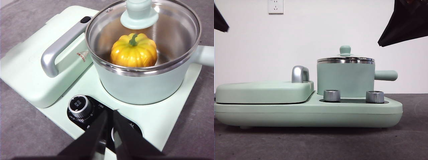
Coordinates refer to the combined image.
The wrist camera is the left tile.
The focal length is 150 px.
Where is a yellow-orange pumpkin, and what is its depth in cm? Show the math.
Pixel: (133, 50)
Edge pixels: (110, 48), (156, 50)
Size in the image = √((156 − 110)² + (50 − 48)²) = 46 px
True size ≈ 7.7 cm
Distance from the camera = focal length × true size / size in the image = 150 × 7.7 / 46 = 25.1 cm
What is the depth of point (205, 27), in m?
0.393
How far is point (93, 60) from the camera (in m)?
0.210
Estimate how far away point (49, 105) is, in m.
0.264
